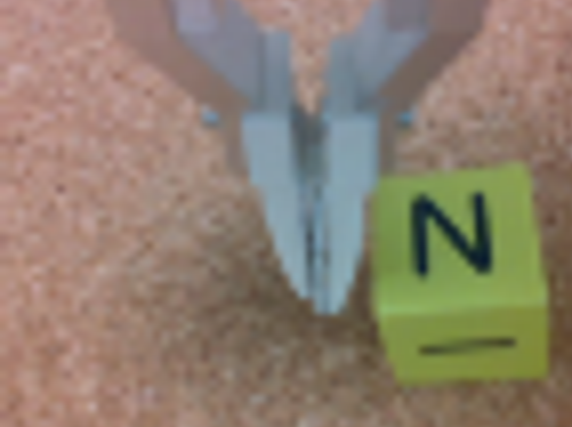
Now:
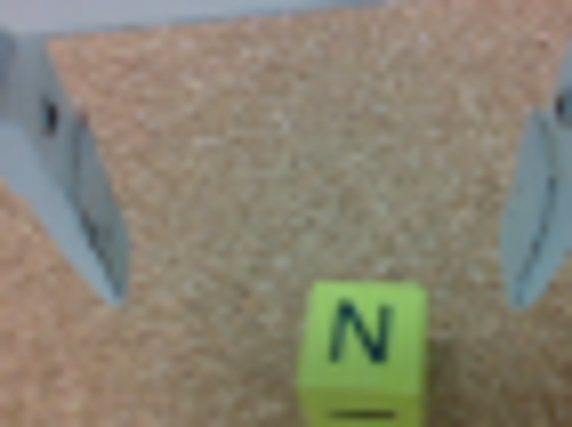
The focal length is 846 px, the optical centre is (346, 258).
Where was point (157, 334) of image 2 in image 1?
[177, 290]
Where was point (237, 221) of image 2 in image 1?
hidden
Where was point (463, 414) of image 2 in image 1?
out of view
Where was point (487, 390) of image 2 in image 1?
out of view
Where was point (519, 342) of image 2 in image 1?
out of view
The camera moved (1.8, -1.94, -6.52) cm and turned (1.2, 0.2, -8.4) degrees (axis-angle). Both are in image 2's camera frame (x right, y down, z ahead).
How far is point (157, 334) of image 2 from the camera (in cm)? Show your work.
Match in image 1: (177, 290)
Lens distortion: small
Corrected for the turn = (177, 290) rotated by (-1.2, -0.2, 8.4) degrees = (170, 282)
Disparity in y = 282 - 334 = -52 px
Pixels from centre = 282 - 258 = 24 px
Depth = (focal length * move down - pixels from centre * move ahead) / disparity = (846 * (-1.94) - 24 * (-6.52)) / (-52) = (-1641.24 - (-156.48)) / (-52) = -1484.76 / (-52) = 28.6 cm
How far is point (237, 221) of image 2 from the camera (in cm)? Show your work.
Match in image 1: hidden, so can't triangulate
Depth by eye ~ 31.3 cm
